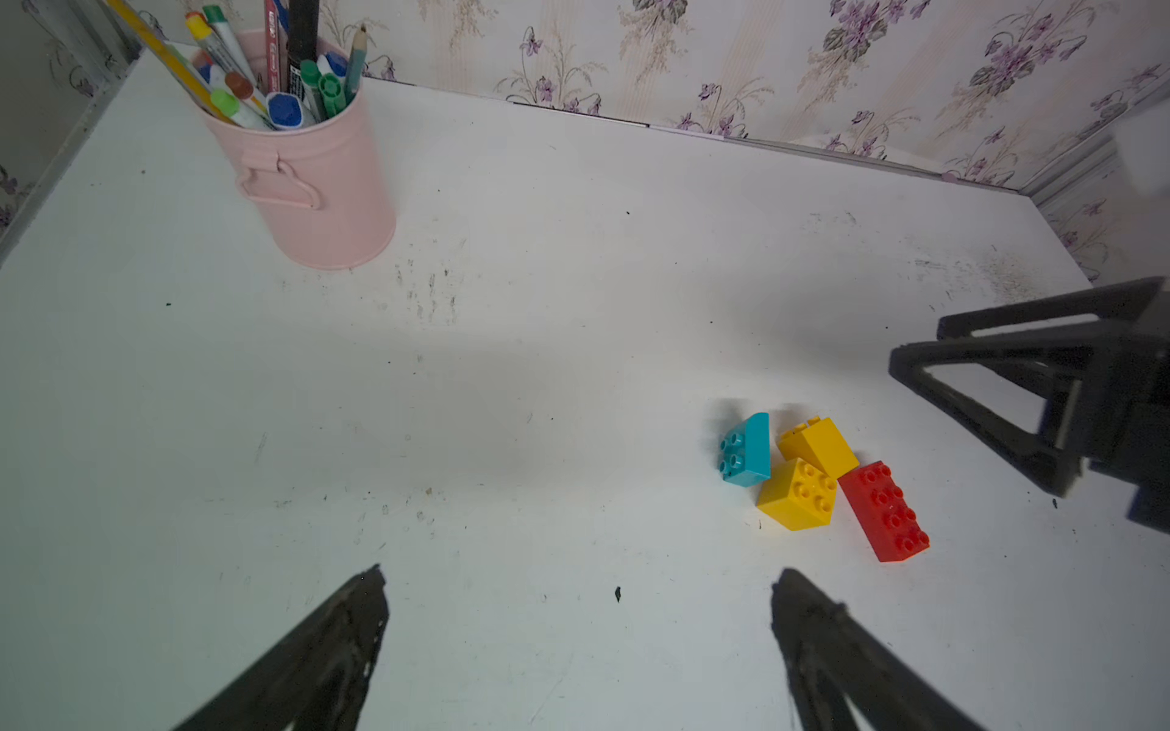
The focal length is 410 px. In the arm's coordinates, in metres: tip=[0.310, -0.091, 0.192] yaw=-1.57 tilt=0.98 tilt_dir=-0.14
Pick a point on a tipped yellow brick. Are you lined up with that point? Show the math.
Tipped yellow brick: at (821, 443)
Going straight down, the gripper lands at: (519, 595)
Gap right in the image ≈ 0.222 m
Gap up in the image ≈ 0.096 m
Image right, in the arm's axes = (cos(yaw), sin(yaw)) = (cos(-1.57), sin(-1.57)) = (0.001, -1.000)
Image up, in the arm's axes = (-sin(yaw), cos(yaw)) = (1.000, 0.001)
Move = gap right × image right + gap up × image up = 0.222 × (0.001, -1.000) + 0.096 × (1.000, 0.001) = (0.096, -0.222) m
New position = tip + move = (0.310, -0.091) + (0.096, -0.222) = (0.406, -0.313) m
Length of the move = √(0.096² + (-0.222)²) = 0.242 m
Lined up (within 0.02 m)? 0.242 ≥ 0.02, so no
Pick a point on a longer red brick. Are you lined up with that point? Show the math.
Longer red brick: at (887, 510)
Going straight down, the gripper lands at: (519, 595)
Gap right in the image ≈ 0.278 m
Gap up in the image ≈ 0.054 m
Image right, in the arm's axes = (cos(yaw), sin(yaw)) = (cos(-1.57), sin(-1.57)) = (0.001, -1.000)
Image up, in the arm's axes = (-sin(yaw), cos(yaw)) = (1.000, 0.001)
Move = gap right × image right + gap up × image up = 0.278 × (0.001, -1.000) + 0.054 × (1.000, 0.001) = (0.054, -0.278) m
New position = tip + move = (0.310, -0.091) + (0.054, -0.278) = (0.364, -0.369) m
Length of the move = √(0.054² + (-0.278)²) = 0.283 m
Lined up (within 0.02 m)? 0.283 ≥ 0.02, so no
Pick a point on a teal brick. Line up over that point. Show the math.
Teal brick: at (747, 453)
Going straight down, the gripper lands at: (519, 595)
Gap right in the image ≈ 0.159 m
Gap up in the image ≈ 0.086 m
Image right, in the arm's axes = (cos(yaw), sin(yaw)) = (cos(-1.57), sin(-1.57)) = (0.001, -1.000)
Image up, in the arm's axes = (-sin(yaw), cos(yaw)) = (1.000, 0.001)
Move = gap right × image right + gap up × image up = 0.159 × (0.001, -1.000) + 0.086 × (1.000, 0.001) = (0.086, -0.159) m
New position = tip + move = (0.310, -0.091) + (0.086, -0.159) = (0.396, -0.250) m
Length of the move = √(0.086² + (-0.159)²) = 0.181 m
Lined up before moving (within 0.02 m)? 0.181 ≥ 0.02, so no
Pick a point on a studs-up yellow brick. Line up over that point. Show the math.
Studs-up yellow brick: at (798, 494)
Going straight down, the gripper lands at: (519, 595)
Gap right in the image ≈ 0.185 m
Gap up in the image ≈ 0.057 m
Image right, in the arm's axes = (cos(yaw), sin(yaw)) = (cos(-1.57), sin(-1.57)) = (0.001, -1.000)
Image up, in the arm's axes = (-sin(yaw), cos(yaw)) = (1.000, 0.001)
Move = gap right × image right + gap up × image up = 0.185 × (0.001, -1.000) + 0.057 × (1.000, 0.001) = (0.057, -0.185) m
New position = tip + move = (0.310, -0.091) + (0.057, -0.185) = (0.367, -0.276) m
Length of the move = √(0.057² + (-0.185)²) = 0.194 m
Lined up before moving (within 0.02 m)? 0.194 ≥ 0.02, so no
